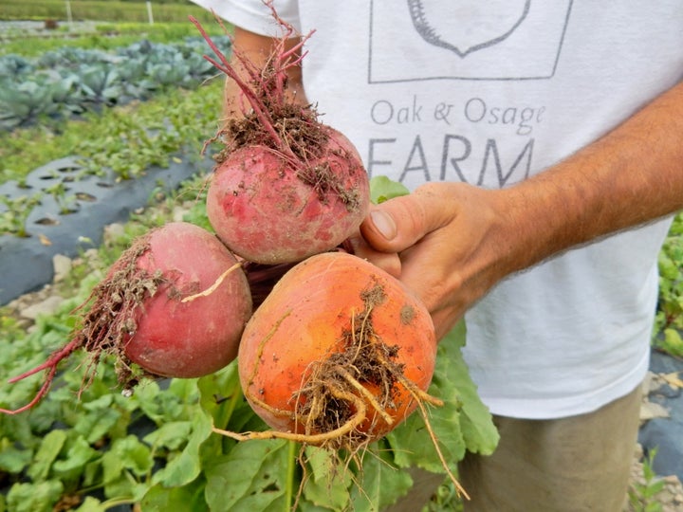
Q1. Looking at this photo, what's the depth of the orange beet (inches)? No need to be exact.
A1. 14 inches

Q2. Which sits further from the lens, pixel (266, 218) or pixel (578, 220)?
A2. pixel (578, 220)

Q3. At what distance from the camera does pixel (323, 322) appear (inches)? No need to be exact.
A3. 15 inches

Q4. If you stretched a string from pixel (341, 220) straight to the orange beet near (337, 351), how long would it be (inches)? No need to be exact.
A4. 3 inches

